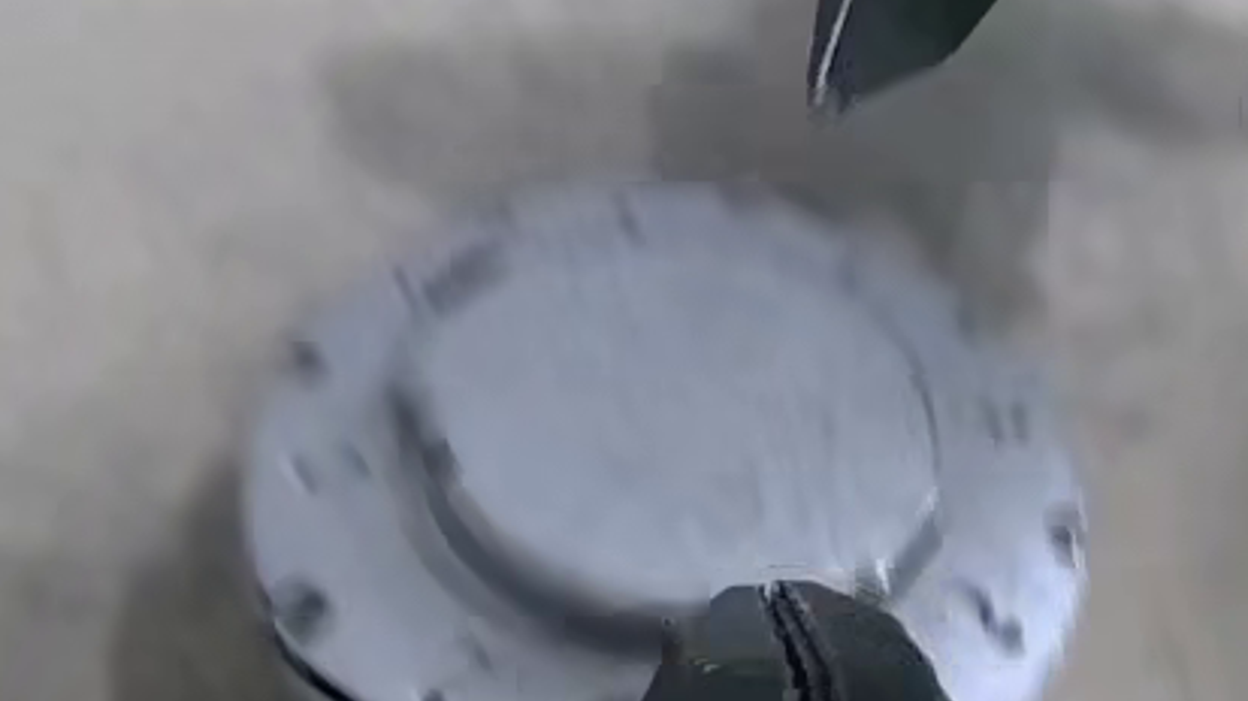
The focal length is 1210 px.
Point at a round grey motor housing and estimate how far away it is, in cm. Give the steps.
Position in the image: (639, 400)
Edge pixels: (273, 624), (1036, 383)
Size in the image = sqrt((1036 - 273)^2 + (624 - 383)^2) = 800 px
Physical size ≈ 8.6 cm
Distance from the camera = focal length * physical size / size in the image = 1210 * 8.6 / 800 = 13.0 cm
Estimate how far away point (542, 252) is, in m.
0.14
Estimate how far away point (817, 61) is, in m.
0.18
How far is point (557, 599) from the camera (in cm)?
11.1
